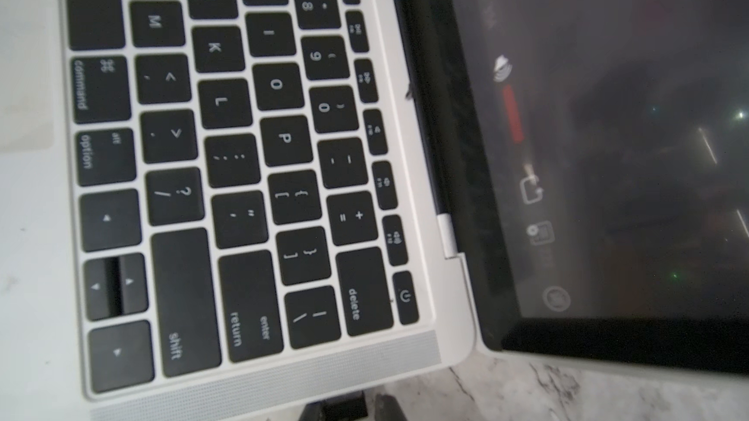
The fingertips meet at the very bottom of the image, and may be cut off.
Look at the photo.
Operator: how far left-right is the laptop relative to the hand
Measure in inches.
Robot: left 1.1
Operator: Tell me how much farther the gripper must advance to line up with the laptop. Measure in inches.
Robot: 1.2
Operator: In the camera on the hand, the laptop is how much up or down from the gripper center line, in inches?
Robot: up 2.3
